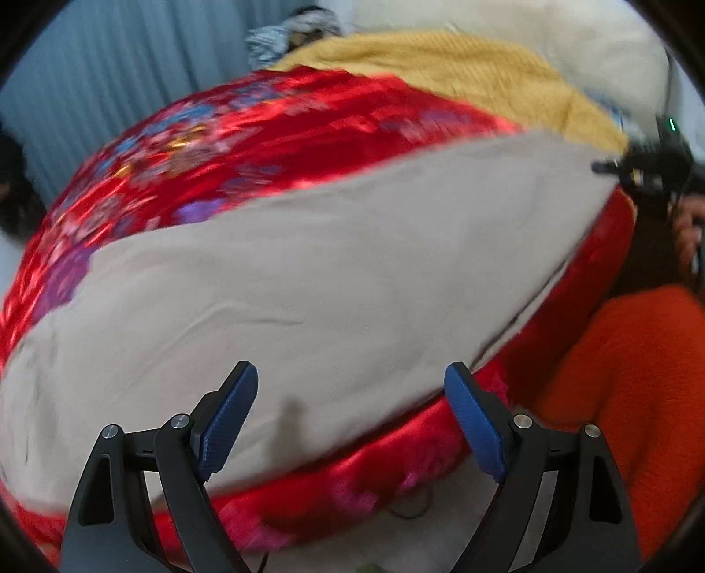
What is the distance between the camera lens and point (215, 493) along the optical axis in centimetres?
10.0

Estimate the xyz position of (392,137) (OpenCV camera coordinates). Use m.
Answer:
(0.059, -0.212, 0.330)

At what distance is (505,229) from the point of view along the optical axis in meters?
0.192

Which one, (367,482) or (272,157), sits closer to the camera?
(367,482)

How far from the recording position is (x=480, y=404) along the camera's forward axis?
7.9cm

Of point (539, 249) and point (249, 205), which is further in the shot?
point (249, 205)

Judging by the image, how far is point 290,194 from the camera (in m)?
0.244

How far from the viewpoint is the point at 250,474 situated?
105 mm

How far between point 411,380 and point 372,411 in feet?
0.086

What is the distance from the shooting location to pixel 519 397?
14.7 centimetres

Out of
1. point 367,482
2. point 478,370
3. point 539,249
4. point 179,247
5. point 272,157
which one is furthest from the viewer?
point 272,157

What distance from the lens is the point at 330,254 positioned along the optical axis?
7.67 inches

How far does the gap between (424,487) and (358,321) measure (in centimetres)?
11.7

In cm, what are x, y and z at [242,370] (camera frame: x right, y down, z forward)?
(-4.4, 3.3, 10.1)

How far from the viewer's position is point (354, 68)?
68.8 centimetres

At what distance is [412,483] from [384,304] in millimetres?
112

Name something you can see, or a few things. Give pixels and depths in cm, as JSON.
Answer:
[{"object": "red floral satin bedspread", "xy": [211, 146], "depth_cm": 40.3}, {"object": "beige pants", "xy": [308, 273], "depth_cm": 18.5}, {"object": "yellow knitted blanket", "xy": [463, 71], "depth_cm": 54.0}]

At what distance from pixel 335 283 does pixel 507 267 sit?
0.123 meters
